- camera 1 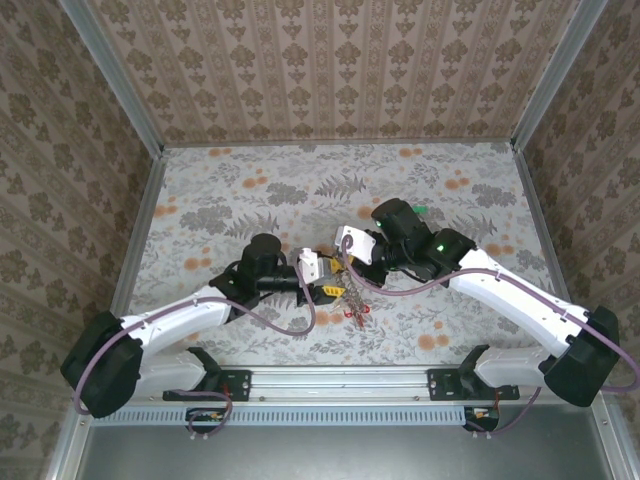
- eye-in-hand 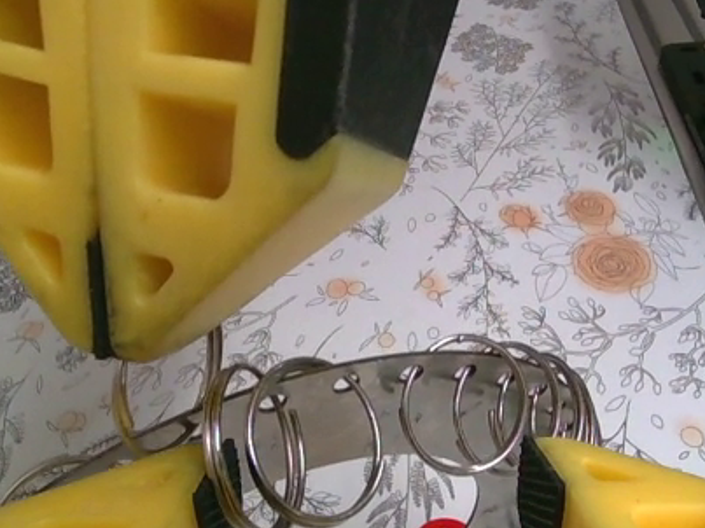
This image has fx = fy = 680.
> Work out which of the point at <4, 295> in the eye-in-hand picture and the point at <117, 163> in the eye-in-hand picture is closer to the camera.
point at <117, 163> in the eye-in-hand picture
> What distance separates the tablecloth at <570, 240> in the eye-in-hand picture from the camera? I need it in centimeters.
35.4
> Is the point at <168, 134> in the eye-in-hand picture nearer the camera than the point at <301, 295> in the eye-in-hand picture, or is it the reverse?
point at <168, 134> in the eye-in-hand picture
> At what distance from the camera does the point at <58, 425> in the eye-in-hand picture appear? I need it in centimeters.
32.0
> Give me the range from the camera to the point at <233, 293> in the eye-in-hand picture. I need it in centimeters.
7.4
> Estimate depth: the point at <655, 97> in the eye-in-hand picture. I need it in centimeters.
42.9
